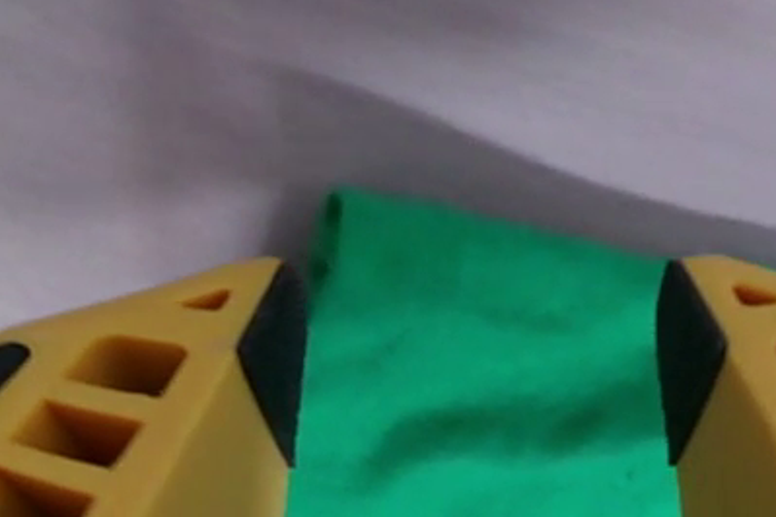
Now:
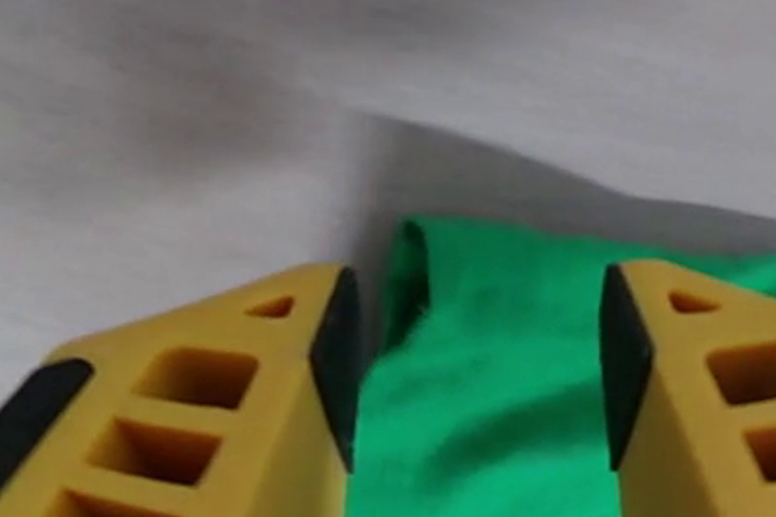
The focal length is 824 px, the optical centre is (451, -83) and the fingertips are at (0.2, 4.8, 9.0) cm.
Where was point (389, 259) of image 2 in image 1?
[313, 240]
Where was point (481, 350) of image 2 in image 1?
[398, 336]
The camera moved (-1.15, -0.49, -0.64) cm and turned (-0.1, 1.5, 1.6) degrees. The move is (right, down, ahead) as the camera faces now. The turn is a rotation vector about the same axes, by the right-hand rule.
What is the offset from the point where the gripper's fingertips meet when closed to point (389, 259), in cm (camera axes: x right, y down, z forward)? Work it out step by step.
Same point in image 1: (313, 240)
Lens distortion: small
Without the rotation = (313, 240) rotated by (0.1, -1.5, -1.6) degrees = (300, 244)
Disparity in x = 300 - 389 = -89 px
Pixels from centre = 300 - 451 = -151 px
Depth = (focal length * move right - pixels from centre * move ahead) / disparity = (824 * (-1.15) - (-151) * (-0.64)) / (-89) = (-947.6 - 96.64) / (-89) = -1044.24 / (-89) = 11.7 cm
Right of the camera ≈ -0.9 cm
Down from the camera ≈ 5.2 cm
Offset = (right, down, depth) - fingertips = (-0.9, 5.2, 11.7) - (0.2, 4.8, 9.0) = (-1.1, 0.4, 2.7) cm
If I closed now, would that point be between the fingertips? no
